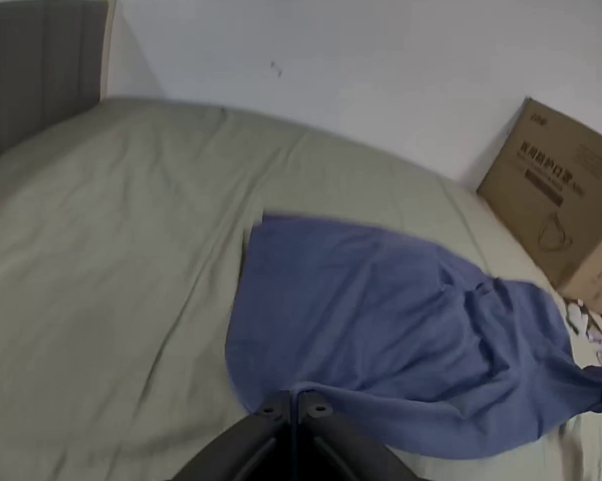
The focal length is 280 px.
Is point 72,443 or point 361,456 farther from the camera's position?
point 72,443

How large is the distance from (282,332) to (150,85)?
0.97m

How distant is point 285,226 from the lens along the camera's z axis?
367mm

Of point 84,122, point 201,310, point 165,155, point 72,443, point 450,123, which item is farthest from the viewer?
point 450,123

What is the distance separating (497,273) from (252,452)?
632 mm

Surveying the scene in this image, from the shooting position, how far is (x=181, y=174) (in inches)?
16.94

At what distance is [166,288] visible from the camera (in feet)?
0.83

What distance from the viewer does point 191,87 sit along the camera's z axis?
82.6 cm

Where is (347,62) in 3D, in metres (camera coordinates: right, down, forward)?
(0.151, -0.583, 0.812)

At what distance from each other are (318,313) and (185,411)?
15.1 cm

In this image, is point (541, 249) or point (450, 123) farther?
point (450, 123)

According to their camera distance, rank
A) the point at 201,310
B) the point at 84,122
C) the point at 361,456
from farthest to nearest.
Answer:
the point at 84,122
the point at 201,310
the point at 361,456

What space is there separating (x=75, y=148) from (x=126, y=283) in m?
0.40

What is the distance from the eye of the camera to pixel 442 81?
0.84 metres

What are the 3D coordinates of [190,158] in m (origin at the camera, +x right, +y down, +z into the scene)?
(-0.199, -0.154, 0.486)

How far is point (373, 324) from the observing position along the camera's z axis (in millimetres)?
271

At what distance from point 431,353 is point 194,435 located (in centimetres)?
23.1

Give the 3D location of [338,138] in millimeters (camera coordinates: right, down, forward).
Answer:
(123, -333, 894)

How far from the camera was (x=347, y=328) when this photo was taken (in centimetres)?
26.0

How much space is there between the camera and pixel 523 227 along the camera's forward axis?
81.6 cm

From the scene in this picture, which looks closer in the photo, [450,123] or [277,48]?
[277,48]

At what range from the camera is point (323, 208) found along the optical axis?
1.544 ft

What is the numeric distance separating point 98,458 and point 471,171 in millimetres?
1348
